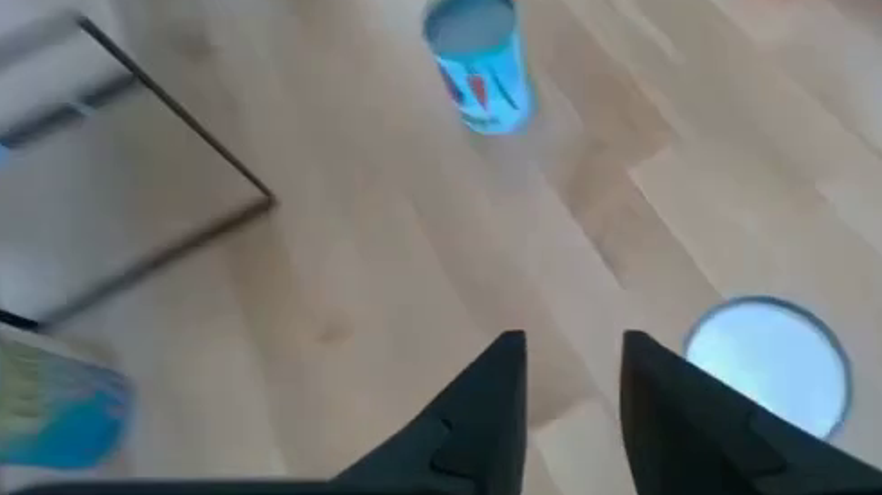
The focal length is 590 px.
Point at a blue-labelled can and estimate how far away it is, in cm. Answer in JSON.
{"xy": [468, 18], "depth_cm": 37.2}
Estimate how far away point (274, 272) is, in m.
0.413
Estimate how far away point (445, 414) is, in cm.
6.8
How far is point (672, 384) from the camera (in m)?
0.084
